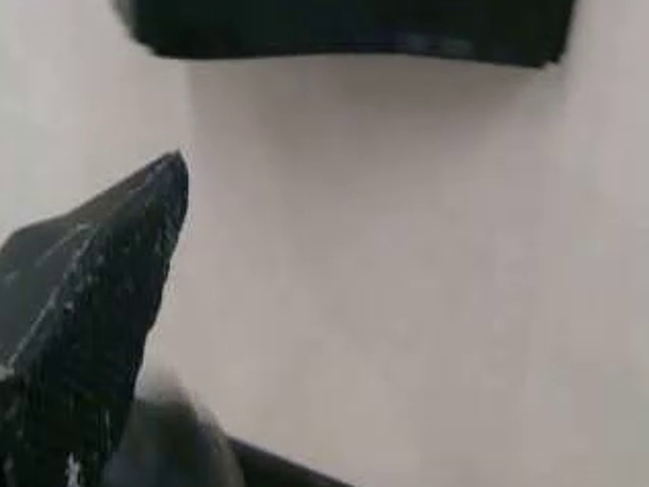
> Range to the spot at 271,428? (in meters)
0.633 metres
> Range to the spot at 336,283? (in meters)
0.525 metres
> Range to the spot at 527,101? (in meters)
0.397 metres
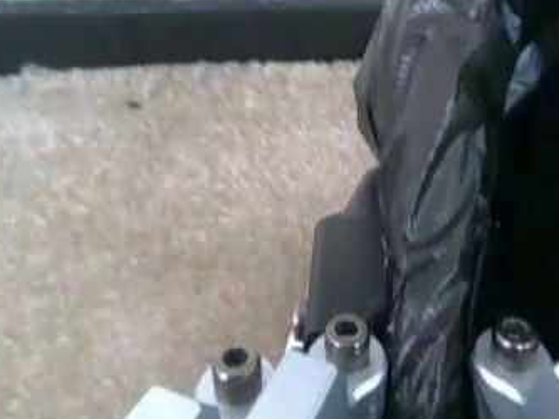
> Range to the spot at 15,133? (in meters)
0.422 metres
> Range to the spot at 118,5? (in meters)
0.419 metres
> Range to the spot at 123,15? (in meters)
0.422 metres
